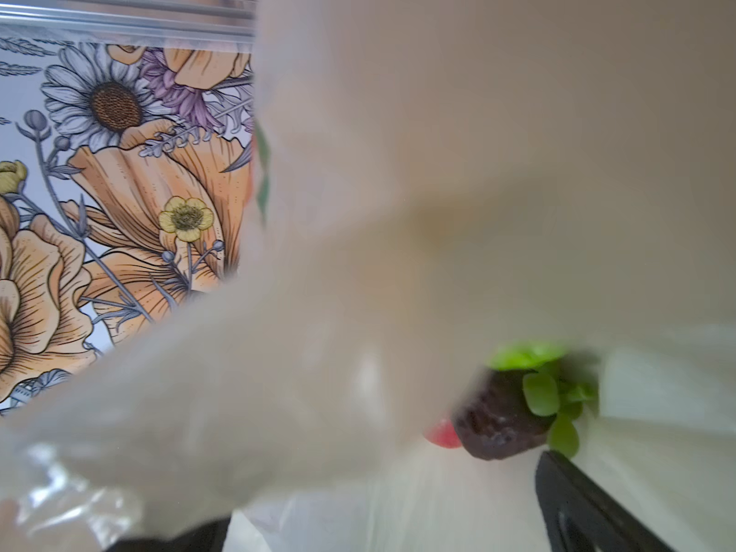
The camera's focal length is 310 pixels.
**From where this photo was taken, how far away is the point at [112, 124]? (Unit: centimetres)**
42.6

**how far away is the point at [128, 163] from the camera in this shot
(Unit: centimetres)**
43.3

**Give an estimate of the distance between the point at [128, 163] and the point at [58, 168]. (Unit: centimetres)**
7.2

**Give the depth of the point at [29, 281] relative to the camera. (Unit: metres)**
0.415

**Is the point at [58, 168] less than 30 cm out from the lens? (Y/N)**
N

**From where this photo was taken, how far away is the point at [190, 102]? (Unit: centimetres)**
44.7

